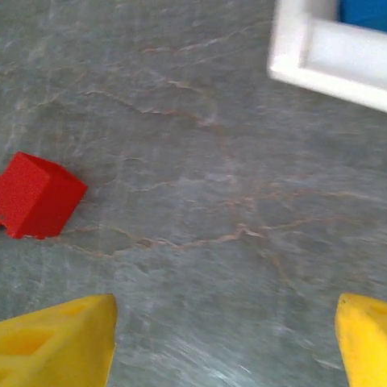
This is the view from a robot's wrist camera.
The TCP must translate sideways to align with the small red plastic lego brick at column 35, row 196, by 11 centimeters left.
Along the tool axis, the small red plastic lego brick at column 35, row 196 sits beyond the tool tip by 9 centimeters.
